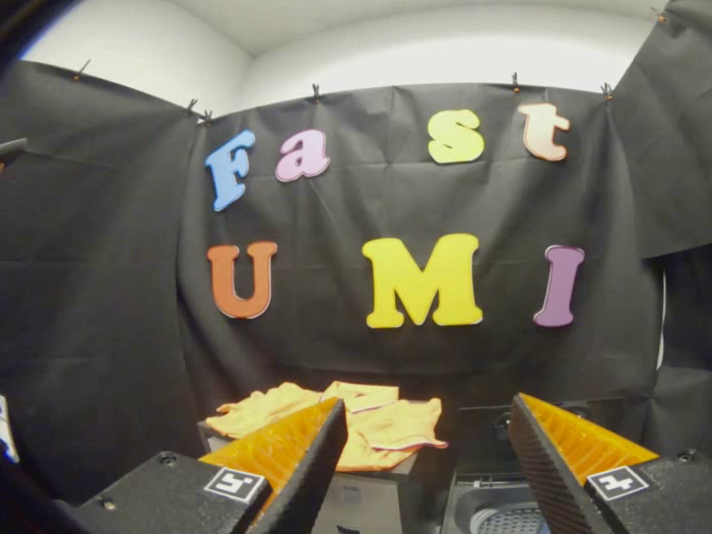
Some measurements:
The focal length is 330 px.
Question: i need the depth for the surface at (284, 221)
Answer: Around 114.7 cm.

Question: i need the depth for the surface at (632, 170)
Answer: Around 75.5 cm.

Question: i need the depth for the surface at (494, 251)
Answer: Around 92.6 cm.

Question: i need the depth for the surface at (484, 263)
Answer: Around 93.3 cm.

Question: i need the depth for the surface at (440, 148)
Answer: Around 101.4 cm.

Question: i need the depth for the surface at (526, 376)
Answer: Around 87.2 cm.

